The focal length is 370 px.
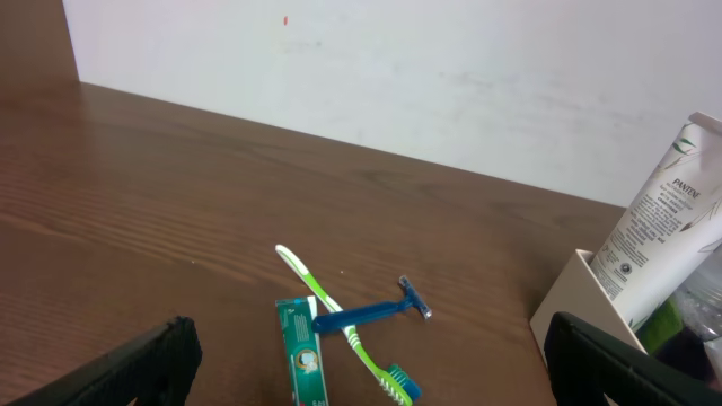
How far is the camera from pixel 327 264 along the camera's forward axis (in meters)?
0.361

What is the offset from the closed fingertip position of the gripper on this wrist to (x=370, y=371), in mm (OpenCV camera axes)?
(6, 90, 175)

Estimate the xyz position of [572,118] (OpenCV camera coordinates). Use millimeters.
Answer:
(316, -129, 552)

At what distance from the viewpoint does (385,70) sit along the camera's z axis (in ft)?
1.810

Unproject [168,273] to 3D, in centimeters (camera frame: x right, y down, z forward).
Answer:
(-16.8, 6.0, 31.4)

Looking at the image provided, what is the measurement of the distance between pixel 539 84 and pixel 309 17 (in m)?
0.348

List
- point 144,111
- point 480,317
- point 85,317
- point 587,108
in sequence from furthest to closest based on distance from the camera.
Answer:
point 144,111 → point 587,108 → point 480,317 → point 85,317

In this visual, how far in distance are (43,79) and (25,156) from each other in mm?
237

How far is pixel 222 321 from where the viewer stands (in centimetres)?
28.4

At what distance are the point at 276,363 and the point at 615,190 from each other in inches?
23.77

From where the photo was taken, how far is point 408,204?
0.490 m

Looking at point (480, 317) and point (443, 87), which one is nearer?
point (480, 317)

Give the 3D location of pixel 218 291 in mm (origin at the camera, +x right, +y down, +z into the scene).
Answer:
(-123, 74, 307)

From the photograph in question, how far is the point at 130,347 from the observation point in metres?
0.075

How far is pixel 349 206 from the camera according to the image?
456 mm

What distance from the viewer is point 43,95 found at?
22.04 inches

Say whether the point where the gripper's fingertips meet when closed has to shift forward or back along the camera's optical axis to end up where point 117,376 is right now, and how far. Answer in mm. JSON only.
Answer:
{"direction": "back", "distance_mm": 29}

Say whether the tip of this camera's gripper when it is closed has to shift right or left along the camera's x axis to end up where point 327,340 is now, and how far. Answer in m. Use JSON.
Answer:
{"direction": "left", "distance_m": 0.027}

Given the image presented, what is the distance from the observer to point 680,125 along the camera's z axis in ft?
1.758

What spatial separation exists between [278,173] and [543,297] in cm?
35.2

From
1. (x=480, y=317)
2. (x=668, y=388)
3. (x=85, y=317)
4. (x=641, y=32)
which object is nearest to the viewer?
(x=668, y=388)

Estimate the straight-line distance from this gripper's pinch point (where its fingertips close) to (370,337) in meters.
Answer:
0.216

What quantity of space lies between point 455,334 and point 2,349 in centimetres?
32.4

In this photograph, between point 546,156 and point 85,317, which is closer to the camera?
point 85,317

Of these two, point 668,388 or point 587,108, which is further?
point 587,108

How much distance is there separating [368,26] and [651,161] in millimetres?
486

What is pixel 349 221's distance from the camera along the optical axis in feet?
1.412
